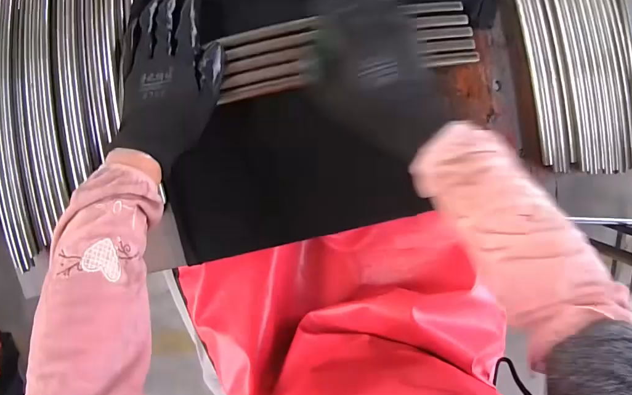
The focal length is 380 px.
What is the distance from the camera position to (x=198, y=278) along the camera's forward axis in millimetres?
475

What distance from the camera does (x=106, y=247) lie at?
0.25 meters

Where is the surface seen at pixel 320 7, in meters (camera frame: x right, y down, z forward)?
(0.000, -0.181, 0.330)

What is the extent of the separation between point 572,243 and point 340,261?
330 mm

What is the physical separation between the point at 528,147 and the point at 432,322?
23.5 cm

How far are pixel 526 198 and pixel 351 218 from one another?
0.542 ft

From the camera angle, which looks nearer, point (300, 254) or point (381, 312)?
point (381, 312)

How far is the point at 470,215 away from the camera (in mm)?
293

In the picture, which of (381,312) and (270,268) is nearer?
(381,312)

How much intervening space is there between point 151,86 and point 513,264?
361mm

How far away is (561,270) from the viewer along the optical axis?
0.24 meters

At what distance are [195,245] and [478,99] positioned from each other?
13.59 inches

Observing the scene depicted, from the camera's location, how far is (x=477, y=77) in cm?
37.5

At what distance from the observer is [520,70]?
37.3cm

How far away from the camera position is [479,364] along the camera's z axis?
1.445ft

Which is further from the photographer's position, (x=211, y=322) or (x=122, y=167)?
(x=211, y=322)

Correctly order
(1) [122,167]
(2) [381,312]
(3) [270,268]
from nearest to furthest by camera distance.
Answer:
(1) [122,167]
(2) [381,312]
(3) [270,268]

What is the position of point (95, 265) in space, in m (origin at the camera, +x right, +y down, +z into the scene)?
(-0.160, 0.046, 0.236)

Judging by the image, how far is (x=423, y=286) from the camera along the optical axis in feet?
1.61

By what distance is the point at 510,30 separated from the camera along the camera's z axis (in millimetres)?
369

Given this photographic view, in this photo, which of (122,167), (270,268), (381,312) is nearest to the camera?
(122,167)

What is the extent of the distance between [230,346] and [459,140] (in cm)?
35.0

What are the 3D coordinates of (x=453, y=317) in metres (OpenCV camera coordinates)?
(0.159, 0.141, 0.408)
